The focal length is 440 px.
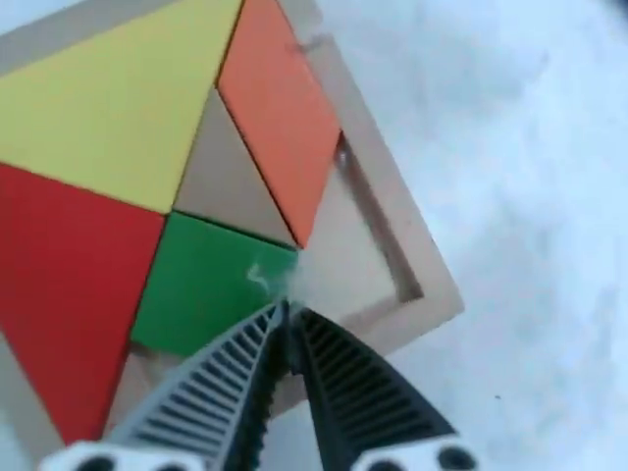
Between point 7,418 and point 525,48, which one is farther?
point 525,48

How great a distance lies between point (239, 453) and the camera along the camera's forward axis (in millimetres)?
83

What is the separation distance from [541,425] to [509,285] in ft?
0.148

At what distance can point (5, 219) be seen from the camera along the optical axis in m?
0.110

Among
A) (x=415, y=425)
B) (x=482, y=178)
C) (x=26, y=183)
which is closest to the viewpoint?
(x=415, y=425)

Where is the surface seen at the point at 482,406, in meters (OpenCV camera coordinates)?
(0.051, 0.052, 0.136)

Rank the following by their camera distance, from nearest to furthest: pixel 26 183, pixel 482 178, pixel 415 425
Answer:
pixel 415 425 < pixel 26 183 < pixel 482 178

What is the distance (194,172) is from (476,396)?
0.347 ft

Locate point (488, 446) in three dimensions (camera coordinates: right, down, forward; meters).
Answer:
(0.053, 0.065, 0.136)

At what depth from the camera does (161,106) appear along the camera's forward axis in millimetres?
113

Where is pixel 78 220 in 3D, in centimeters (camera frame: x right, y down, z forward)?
(-5.9, -0.4, 11.1)

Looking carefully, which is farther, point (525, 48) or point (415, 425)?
point (525, 48)

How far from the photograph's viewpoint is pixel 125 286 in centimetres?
11.3

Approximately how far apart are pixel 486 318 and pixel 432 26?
0.296 feet

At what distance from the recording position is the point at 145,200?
0.113 metres

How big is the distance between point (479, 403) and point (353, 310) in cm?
5.0

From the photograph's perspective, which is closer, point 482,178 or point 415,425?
point 415,425

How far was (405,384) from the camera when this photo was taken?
9.1 centimetres

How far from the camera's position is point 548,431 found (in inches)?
5.46

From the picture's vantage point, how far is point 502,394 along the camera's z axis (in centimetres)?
13.7

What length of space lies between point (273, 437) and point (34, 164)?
0.097 m

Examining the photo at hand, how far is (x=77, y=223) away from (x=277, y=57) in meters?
0.066

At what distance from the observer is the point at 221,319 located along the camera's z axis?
0.115m
